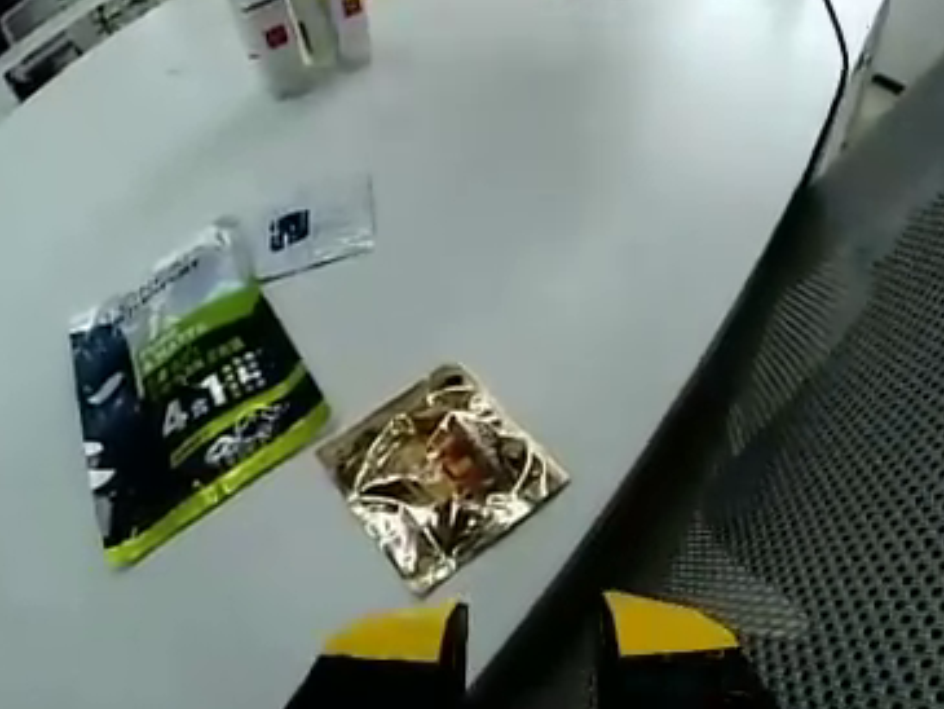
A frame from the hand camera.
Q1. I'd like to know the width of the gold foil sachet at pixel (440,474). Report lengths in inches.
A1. Approx. 2.4 in

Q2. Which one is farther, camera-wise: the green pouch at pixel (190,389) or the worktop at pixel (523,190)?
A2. The worktop

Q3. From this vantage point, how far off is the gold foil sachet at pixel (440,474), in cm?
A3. Approx. 17.5 cm

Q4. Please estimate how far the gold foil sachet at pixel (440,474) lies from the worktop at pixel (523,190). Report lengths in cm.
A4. Approx. 14.6 cm

